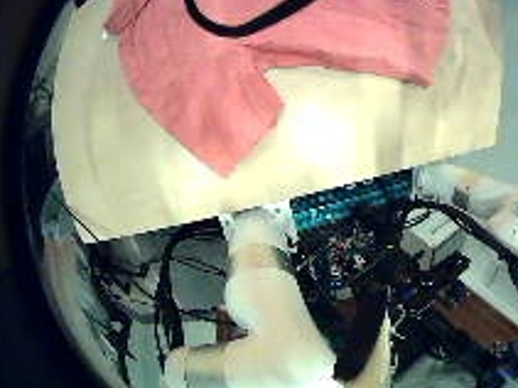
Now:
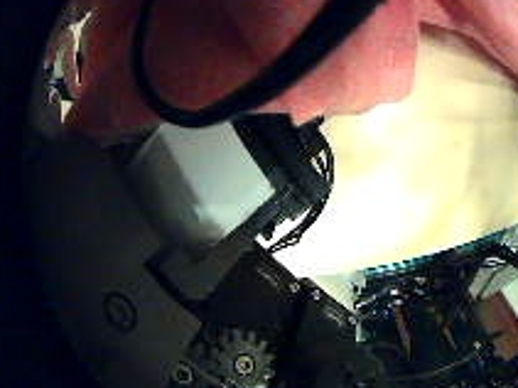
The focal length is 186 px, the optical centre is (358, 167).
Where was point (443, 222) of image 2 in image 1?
[339, 155]
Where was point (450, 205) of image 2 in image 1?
[340, 141]
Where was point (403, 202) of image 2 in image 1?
[306, 136]
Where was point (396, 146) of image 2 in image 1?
[296, 98]
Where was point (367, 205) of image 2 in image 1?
[282, 136]
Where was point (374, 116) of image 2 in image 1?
[283, 81]
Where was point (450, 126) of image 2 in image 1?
[328, 87]
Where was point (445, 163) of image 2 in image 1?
[329, 110]
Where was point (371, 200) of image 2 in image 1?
[285, 132]
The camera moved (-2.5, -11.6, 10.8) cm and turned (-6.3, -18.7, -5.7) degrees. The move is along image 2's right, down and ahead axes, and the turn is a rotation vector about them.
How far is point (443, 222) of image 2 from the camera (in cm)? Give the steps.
Match in image 1: (339, 155)
Lens distortion: too large to triangulate
Estimated depth: about 19.9 cm
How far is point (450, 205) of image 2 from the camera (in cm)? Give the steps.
Match in image 1: (340, 141)
Lens distortion: too large to triangulate
Estimated depth: about 18.8 cm
